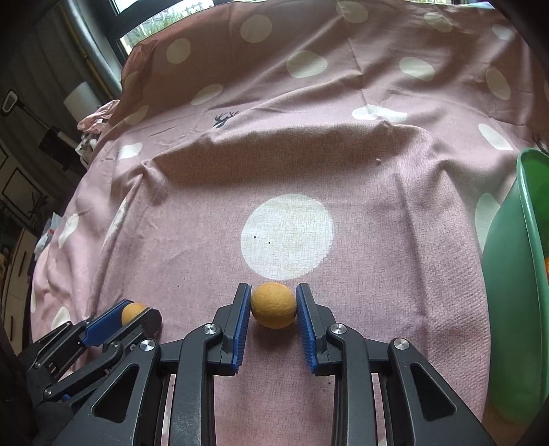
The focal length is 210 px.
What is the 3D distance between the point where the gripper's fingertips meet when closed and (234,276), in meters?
0.034

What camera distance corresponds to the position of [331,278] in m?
0.128

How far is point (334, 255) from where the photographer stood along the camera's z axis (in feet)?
0.444

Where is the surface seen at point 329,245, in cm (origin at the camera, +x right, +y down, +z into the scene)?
(3.7, 0.7, 14.0)

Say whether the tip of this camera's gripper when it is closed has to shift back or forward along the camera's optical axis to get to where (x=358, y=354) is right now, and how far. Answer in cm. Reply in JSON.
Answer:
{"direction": "back", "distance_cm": 6.7}

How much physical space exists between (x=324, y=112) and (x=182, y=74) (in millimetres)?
364

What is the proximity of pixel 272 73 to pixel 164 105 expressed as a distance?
0.834ft

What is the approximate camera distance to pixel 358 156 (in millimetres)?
155

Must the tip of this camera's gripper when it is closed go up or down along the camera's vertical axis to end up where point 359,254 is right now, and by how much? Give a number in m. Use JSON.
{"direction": "up", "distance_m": 0.024}

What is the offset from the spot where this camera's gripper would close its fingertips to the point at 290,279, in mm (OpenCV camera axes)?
(10, -8, 6)

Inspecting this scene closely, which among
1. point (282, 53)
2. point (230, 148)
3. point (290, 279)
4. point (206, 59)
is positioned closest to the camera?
point (290, 279)

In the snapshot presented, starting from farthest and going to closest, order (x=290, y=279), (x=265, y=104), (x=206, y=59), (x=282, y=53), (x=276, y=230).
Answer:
(x=206, y=59) > (x=282, y=53) > (x=265, y=104) > (x=276, y=230) > (x=290, y=279)

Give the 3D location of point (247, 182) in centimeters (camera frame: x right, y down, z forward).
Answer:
(-2.3, -4.7, 18.4)

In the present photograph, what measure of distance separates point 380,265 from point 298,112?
186 millimetres

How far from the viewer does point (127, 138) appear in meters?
0.327

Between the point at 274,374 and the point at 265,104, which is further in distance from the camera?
the point at 265,104

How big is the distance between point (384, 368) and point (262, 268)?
10.0cm

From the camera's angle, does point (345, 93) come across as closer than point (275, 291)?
No

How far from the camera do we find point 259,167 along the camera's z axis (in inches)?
7.03

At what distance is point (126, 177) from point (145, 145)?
0.452 feet

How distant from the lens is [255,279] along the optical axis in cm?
14.0

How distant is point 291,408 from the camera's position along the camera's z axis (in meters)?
0.092

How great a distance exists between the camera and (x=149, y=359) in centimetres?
5.6

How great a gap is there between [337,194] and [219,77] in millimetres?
373

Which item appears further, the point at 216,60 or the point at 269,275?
the point at 216,60

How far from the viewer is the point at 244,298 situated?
0.345 ft

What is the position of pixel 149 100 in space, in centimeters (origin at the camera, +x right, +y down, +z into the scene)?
(-30.1, -32.6, 36.8)
